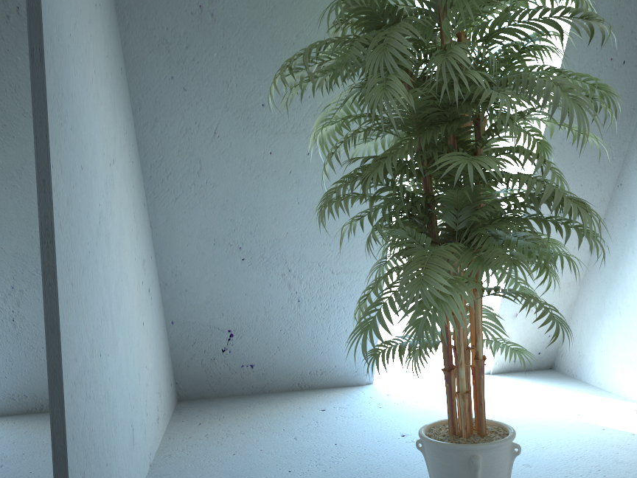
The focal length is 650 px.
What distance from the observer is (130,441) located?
219cm

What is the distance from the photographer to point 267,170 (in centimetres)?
287

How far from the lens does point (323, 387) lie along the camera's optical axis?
376 centimetres

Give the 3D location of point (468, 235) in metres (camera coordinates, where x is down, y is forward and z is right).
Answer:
(-0.01, 1.81, 0.42)

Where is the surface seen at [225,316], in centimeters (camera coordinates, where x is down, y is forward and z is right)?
(39, 335, -47)

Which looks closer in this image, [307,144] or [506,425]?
[506,425]

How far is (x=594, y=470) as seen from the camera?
2247mm

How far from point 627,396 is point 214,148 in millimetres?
2288

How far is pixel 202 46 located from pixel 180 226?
848mm

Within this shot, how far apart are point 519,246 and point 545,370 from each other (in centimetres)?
244

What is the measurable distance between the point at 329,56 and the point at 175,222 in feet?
3.71

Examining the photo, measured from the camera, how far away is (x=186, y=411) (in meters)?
3.41

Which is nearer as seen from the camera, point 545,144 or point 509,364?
point 545,144

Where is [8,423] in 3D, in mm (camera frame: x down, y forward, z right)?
(325, 1159, -546)

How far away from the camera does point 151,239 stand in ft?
9.81

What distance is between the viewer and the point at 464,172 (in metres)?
1.83

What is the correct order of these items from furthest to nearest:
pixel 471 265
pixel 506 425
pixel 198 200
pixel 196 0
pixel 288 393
pixel 288 393 > pixel 198 200 > pixel 196 0 > pixel 506 425 > pixel 471 265

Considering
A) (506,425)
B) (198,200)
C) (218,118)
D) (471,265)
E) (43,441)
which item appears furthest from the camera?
(198,200)

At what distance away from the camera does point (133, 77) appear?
2.56m

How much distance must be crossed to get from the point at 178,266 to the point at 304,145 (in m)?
0.86

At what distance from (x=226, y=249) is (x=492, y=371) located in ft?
5.91

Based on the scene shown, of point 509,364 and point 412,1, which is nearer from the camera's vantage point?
point 412,1

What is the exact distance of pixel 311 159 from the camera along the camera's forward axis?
2870mm
